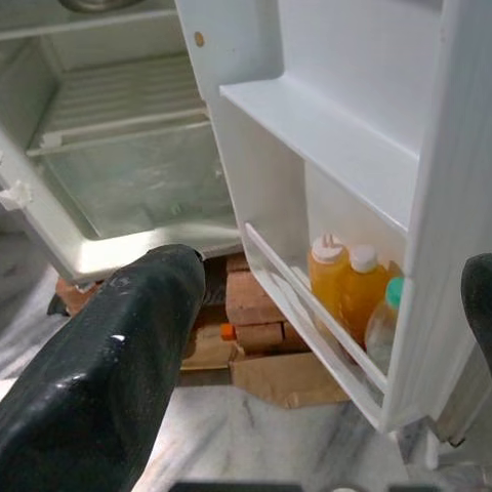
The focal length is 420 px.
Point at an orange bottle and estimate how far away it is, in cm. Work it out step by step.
Pixel: (327, 256)
Edges: (320, 300), (334, 236)
Apparent size = √((334 − 320)² + (300 − 236)²) = 66 px
Real size ≈ 8.6 cm
Depth = focal length × real size ÷ apparent size = 420 × 8.6 ÷ 66 = 54.7 cm
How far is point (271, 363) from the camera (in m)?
0.831
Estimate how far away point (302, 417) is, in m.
0.826
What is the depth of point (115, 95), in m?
0.750
